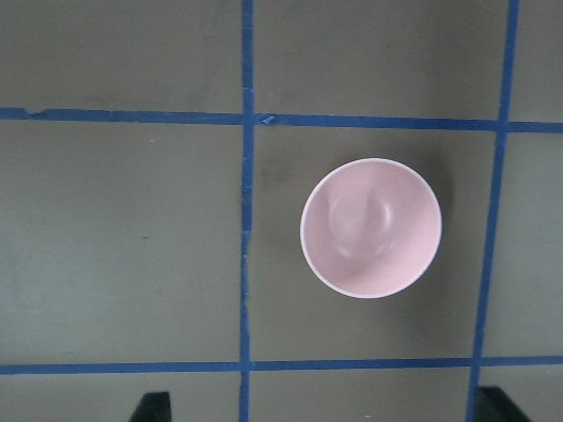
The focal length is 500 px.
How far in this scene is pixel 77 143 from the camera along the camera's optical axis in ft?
1.408

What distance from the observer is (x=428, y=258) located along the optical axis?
1.395ft

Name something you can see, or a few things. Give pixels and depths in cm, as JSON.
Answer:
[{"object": "small deep pink bowl", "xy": [371, 229], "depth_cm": 46.4}]

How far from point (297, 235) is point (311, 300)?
0.066m

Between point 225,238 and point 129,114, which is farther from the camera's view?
point 225,238

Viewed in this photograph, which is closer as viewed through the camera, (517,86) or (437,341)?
(517,86)

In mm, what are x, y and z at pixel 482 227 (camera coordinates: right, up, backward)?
(193, -15, -476)

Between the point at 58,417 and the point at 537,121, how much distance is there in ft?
1.754

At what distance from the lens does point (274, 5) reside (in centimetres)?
42.3

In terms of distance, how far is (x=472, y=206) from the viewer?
1.546 ft

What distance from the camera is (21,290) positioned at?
0.448 meters

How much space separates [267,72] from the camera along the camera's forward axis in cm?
43.2

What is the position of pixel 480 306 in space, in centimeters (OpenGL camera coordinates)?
(19.7, -9.5, -49.0)

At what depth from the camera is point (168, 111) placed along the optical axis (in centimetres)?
43.1

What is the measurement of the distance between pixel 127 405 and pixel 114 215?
189mm

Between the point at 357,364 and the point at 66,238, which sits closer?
the point at 66,238

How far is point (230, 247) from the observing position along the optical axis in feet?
1.504

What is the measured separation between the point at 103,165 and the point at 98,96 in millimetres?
58
